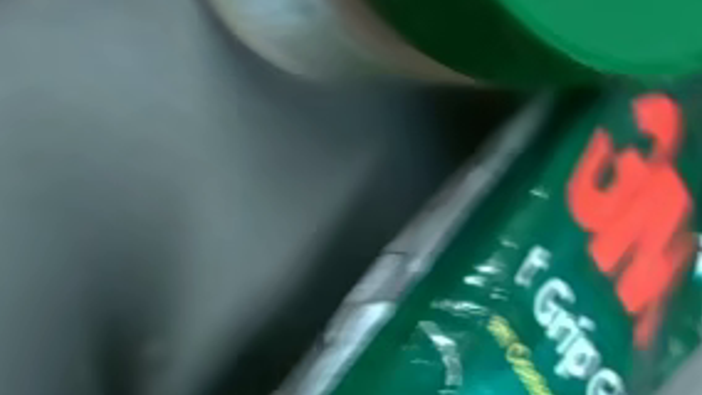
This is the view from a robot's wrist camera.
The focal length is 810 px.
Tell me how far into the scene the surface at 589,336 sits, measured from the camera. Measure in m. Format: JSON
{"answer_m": 0.167}
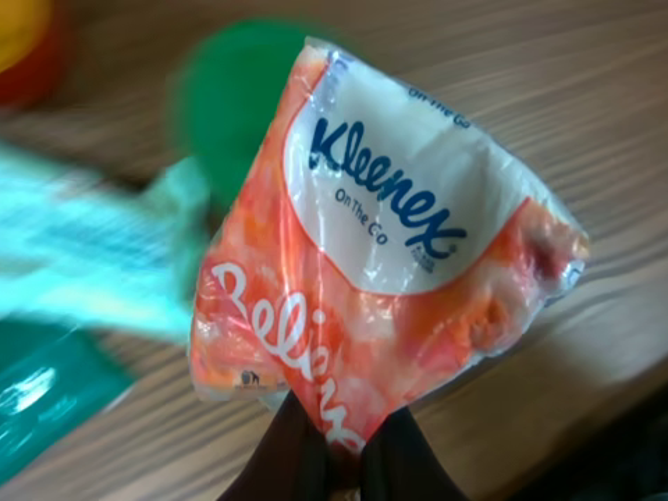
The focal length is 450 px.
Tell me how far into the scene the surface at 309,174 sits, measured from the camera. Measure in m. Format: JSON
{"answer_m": 0.079}
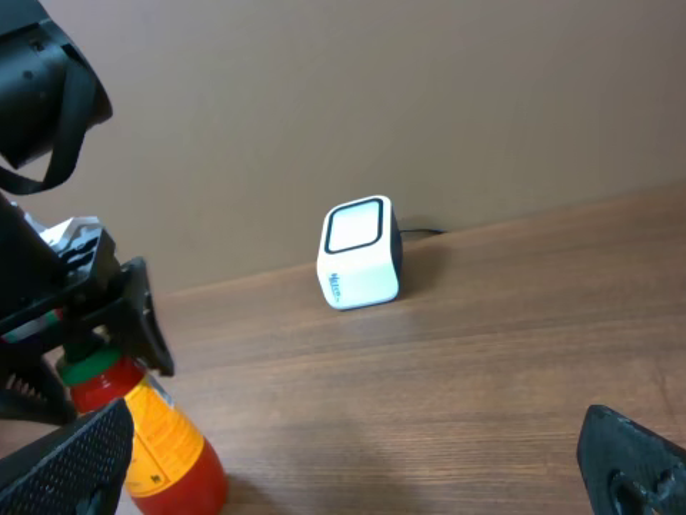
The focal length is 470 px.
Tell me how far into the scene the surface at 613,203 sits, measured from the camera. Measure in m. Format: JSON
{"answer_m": 0.541}
